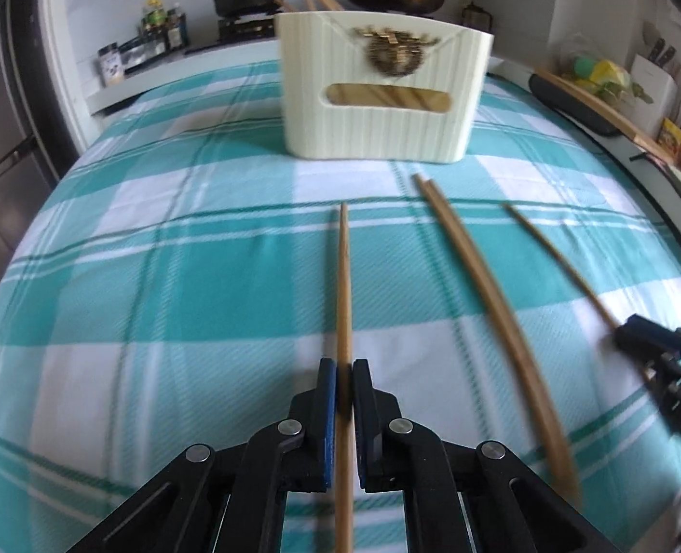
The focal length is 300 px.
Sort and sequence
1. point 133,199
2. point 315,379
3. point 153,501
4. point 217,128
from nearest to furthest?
point 153,501
point 315,379
point 133,199
point 217,128

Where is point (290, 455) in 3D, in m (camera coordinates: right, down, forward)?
(-0.013, 0.046, 0.066)

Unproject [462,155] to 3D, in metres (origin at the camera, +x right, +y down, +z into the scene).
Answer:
(0.108, -0.110, 0.236)

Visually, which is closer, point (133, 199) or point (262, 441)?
point (262, 441)

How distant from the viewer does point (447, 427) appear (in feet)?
0.356

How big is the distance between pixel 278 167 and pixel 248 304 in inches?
5.13

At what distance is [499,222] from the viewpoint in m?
0.192

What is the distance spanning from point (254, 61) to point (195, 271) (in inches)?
22.64

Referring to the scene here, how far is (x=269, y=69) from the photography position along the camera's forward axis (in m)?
0.460

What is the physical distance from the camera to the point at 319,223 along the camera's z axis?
18.4cm

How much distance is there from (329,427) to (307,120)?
8.21 inches

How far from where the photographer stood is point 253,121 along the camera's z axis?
0.291m

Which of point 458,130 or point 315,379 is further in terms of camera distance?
point 458,130

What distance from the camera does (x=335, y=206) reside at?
7.68 inches

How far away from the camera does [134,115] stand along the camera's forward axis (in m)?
0.380

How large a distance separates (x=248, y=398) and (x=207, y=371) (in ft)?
0.081

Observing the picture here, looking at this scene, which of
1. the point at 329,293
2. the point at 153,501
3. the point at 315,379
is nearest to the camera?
the point at 153,501

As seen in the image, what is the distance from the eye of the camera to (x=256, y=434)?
0.068 metres

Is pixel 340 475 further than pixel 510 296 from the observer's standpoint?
No

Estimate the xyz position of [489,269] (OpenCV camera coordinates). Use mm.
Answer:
(88, -5, 161)

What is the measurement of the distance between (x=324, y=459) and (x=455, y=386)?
7.9cm

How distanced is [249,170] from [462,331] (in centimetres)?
19.6

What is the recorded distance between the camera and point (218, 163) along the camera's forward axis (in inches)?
9.21
